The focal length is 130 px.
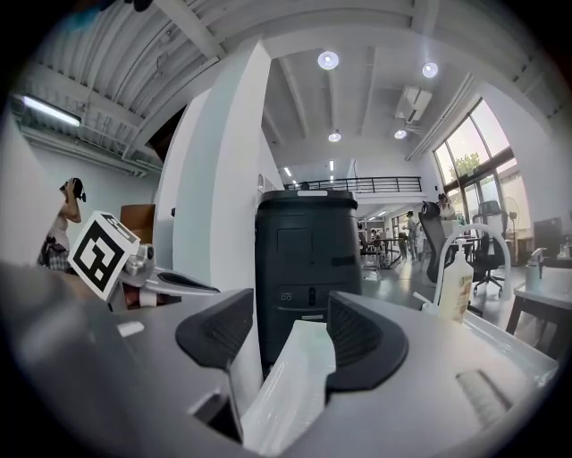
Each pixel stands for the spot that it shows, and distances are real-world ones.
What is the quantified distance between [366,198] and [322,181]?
6.727 feet

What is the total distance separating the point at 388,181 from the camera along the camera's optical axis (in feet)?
15.01

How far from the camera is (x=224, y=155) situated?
38.4 centimetres

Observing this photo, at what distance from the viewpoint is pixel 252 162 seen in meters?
0.56

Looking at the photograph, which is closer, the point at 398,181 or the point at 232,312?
the point at 232,312

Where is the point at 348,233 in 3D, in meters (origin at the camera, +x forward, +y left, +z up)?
(0.607, -0.283, -0.032)

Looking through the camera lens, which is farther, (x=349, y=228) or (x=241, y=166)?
(x=349, y=228)

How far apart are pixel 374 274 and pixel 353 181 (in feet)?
13.79

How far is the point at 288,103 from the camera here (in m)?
3.69

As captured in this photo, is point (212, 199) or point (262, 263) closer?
point (212, 199)

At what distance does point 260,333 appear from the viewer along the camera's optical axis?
0.55 meters

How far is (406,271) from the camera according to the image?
2.47 meters

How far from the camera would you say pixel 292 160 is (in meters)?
5.93

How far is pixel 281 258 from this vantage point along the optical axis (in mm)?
590

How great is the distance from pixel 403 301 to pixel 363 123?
5565mm

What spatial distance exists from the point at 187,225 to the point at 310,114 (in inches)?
220.05

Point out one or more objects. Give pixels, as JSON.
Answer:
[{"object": "dispenser", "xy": [457, 281]}]

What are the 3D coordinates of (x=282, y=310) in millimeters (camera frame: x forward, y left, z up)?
(558, 26, -388)
